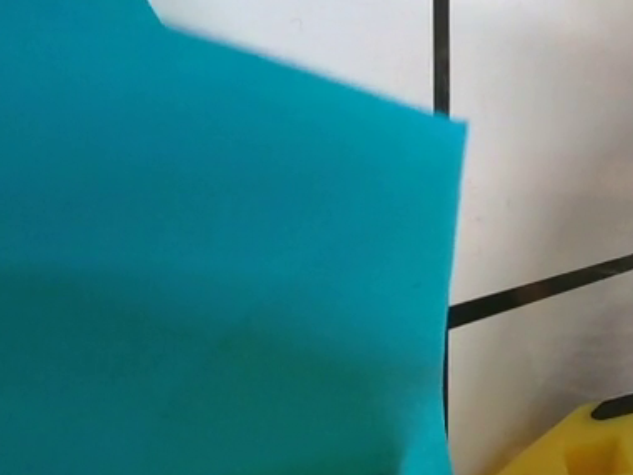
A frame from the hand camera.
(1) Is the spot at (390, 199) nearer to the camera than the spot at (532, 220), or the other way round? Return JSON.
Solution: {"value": "spot at (390, 199)"}
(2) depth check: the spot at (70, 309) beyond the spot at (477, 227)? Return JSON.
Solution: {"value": false}
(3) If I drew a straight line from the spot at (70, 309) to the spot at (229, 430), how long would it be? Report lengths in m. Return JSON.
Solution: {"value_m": 0.023}
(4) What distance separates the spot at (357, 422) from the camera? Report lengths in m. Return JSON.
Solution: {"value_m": 0.086}
